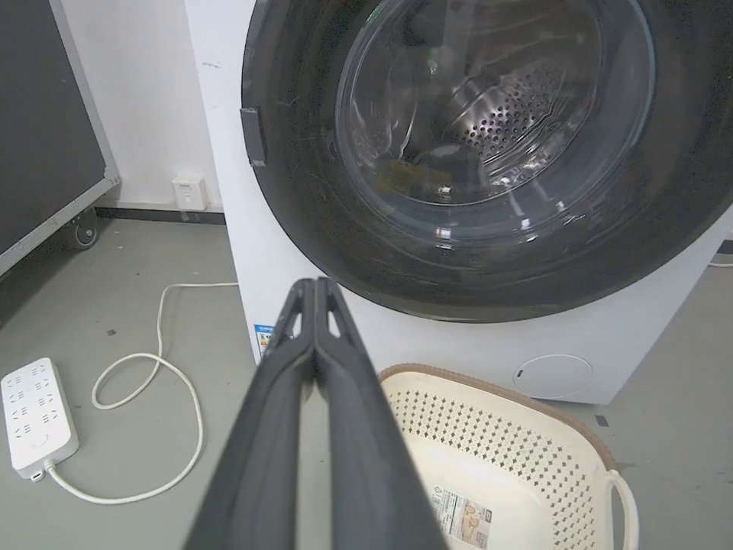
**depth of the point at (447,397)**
~57.5 cm

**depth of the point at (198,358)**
~74.3 cm

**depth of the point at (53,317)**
~82.6 cm

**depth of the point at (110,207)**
~118.9 cm

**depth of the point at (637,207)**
~40.5 cm

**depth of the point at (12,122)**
~71.7 cm

